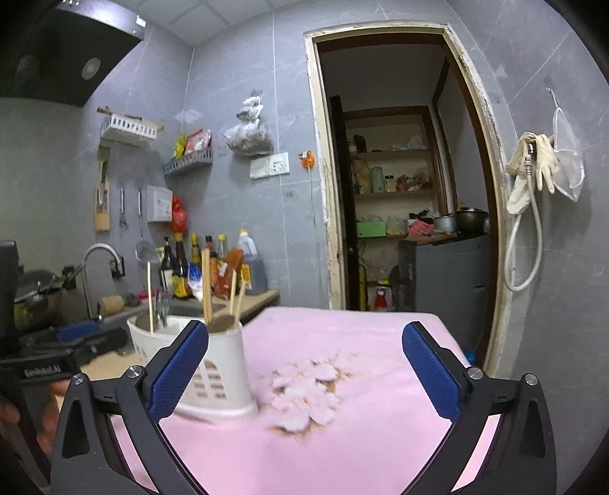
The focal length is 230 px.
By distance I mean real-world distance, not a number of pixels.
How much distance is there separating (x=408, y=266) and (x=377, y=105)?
1.57 meters

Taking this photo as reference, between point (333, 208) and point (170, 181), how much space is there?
82.9cm

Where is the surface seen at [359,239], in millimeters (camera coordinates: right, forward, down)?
(525, 2088, -138)

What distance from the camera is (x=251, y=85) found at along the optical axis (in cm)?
89.4

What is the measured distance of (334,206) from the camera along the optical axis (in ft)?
2.86

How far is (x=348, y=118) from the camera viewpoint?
1.94 m

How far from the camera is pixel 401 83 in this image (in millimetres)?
1632

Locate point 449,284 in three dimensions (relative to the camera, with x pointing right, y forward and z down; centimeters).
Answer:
(78.1, 105.8, 15.7)

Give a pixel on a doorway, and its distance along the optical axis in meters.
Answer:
(400,190), 1.906 meters

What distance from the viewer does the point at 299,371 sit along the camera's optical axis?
356mm

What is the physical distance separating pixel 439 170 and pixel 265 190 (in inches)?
63.71

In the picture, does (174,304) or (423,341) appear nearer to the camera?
(423,341)

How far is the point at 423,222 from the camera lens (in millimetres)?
1719

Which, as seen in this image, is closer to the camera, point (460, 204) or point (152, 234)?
point (152, 234)

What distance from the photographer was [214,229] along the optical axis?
3.363 ft

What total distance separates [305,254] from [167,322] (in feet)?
2.12

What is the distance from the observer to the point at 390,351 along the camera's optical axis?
38.6 centimetres

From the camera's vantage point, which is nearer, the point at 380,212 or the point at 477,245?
the point at 477,245
